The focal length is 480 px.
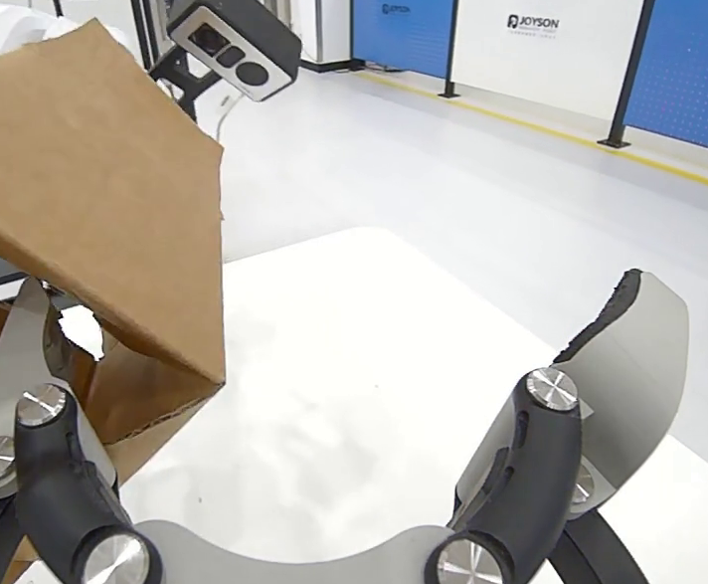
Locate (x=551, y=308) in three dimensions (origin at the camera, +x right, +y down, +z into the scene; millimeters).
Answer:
(663, 67, 1715)

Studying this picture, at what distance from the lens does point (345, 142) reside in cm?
300.8

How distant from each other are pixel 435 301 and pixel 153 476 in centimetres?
35.1

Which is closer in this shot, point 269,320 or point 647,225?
point 269,320

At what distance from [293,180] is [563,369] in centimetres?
255.5

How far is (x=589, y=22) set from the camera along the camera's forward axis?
9.162 feet

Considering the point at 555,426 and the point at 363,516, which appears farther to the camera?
the point at 363,516

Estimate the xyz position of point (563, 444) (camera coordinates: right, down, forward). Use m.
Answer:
(0.030, 0.023, 0.075)

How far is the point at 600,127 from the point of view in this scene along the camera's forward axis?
315.0 cm

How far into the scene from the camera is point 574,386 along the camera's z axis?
0.269 ft

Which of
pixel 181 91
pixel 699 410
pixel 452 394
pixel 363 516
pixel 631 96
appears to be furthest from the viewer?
pixel 631 96

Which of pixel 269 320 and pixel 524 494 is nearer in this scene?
pixel 524 494

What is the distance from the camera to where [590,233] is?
83.39 inches

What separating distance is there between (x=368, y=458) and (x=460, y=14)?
12.349 ft

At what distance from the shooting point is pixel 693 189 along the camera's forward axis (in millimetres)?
2465

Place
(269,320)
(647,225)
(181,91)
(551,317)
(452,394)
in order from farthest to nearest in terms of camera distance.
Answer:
(647,225)
(551,317)
(269,320)
(452,394)
(181,91)

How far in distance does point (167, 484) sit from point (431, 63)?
13.021 ft

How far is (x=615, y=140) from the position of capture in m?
2.947

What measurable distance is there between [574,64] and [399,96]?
4.500 feet

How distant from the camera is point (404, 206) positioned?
2317 mm

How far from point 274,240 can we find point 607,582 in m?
2.034

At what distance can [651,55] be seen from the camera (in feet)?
8.616

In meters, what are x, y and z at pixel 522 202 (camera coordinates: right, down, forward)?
(0.788, -0.419, 2.344)
